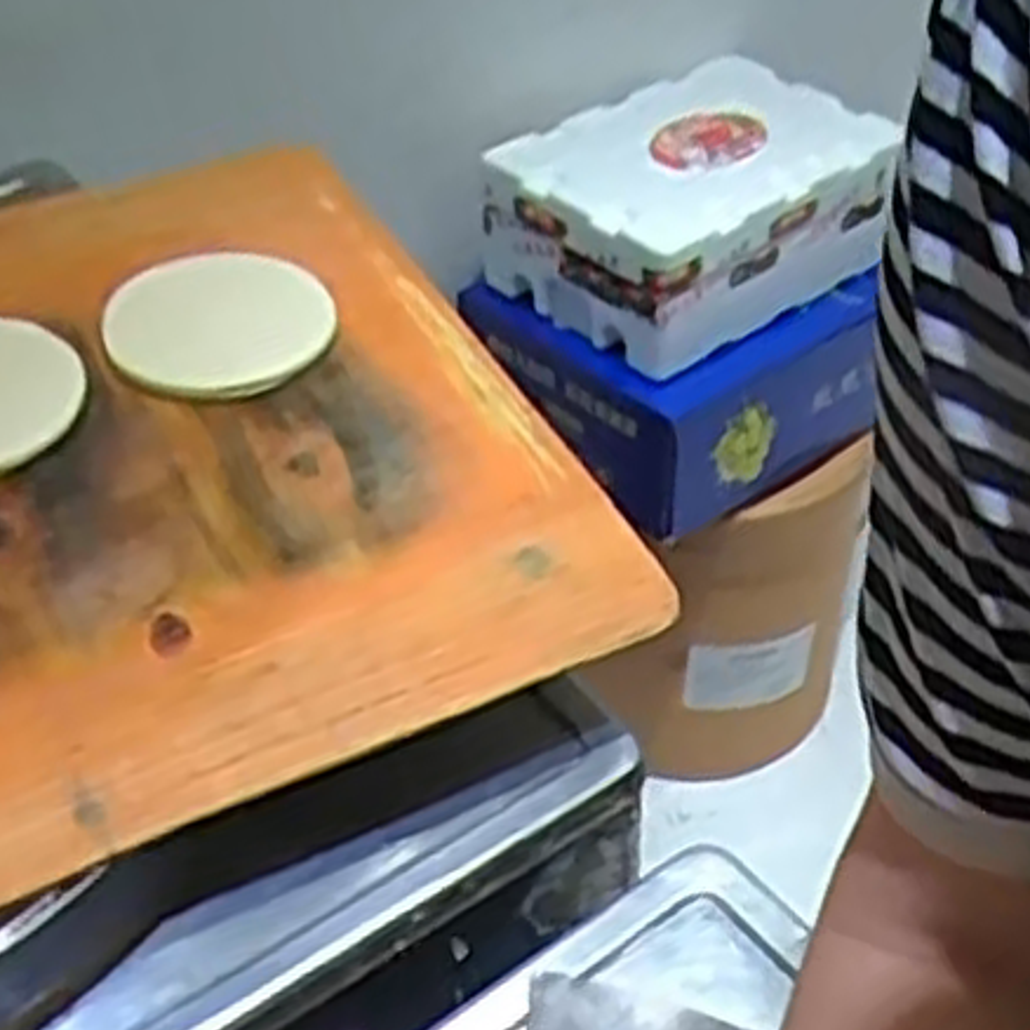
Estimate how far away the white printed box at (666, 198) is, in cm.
136.6
